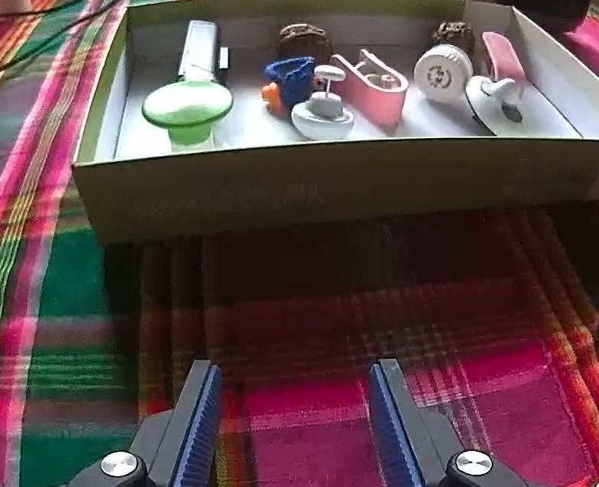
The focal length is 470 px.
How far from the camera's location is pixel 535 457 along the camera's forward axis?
11.5cm

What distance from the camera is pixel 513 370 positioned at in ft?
0.438

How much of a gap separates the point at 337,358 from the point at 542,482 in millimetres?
73

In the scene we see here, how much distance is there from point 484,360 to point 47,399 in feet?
0.438

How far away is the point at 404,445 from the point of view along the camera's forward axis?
8.3 centimetres

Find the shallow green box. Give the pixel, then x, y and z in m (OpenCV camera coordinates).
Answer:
[356,185], at (0.019, -0.019, 0.156)

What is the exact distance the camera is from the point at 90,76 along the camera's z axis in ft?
0.777

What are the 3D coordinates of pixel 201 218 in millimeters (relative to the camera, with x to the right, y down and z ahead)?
(-32, -8, 155)

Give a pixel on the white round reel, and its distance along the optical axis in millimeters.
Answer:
(442, 75), 217 millimeters

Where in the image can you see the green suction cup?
[189,110]

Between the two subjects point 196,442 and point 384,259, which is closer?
point 196,442

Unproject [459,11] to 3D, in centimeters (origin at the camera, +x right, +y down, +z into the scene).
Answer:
(10.0, -14.5, 25.8)

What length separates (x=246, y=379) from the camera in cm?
12.9

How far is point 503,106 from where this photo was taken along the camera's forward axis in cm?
19.7

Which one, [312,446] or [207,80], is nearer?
[312,446]

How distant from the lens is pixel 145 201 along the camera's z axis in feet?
0.473

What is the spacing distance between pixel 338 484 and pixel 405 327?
2.11 inches

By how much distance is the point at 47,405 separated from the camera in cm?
11.8

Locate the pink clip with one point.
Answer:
(375, 87)

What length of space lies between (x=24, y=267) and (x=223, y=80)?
114 mm

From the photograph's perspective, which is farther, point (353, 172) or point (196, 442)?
point (353, 172)
